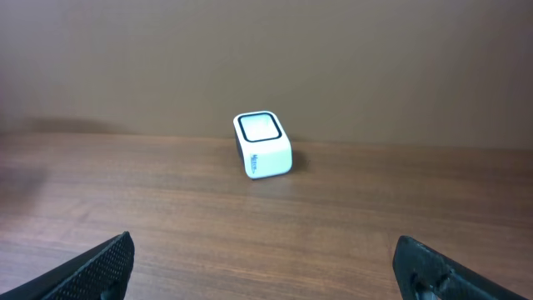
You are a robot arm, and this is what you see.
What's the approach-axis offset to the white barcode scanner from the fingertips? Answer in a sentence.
That'd be 37.5 centimeters.
